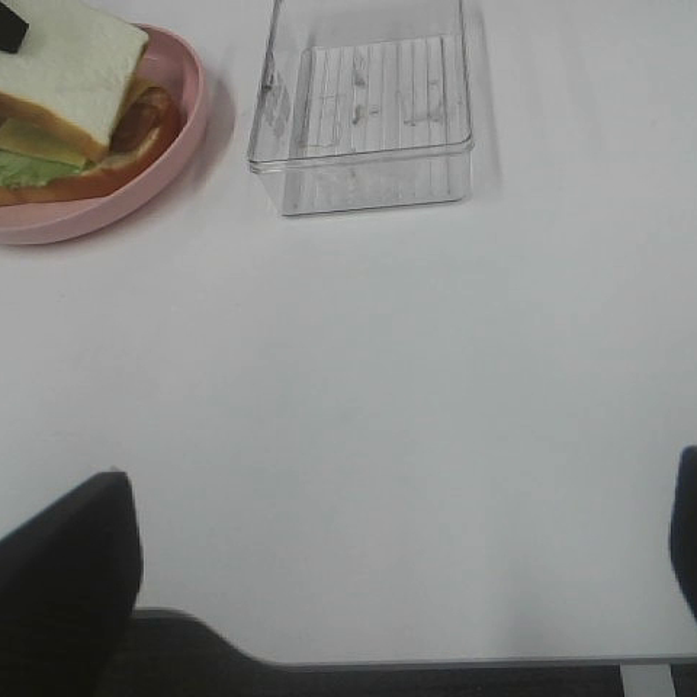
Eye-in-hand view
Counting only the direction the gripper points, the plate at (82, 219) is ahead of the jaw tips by 34.0 cm.
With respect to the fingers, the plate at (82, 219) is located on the left.
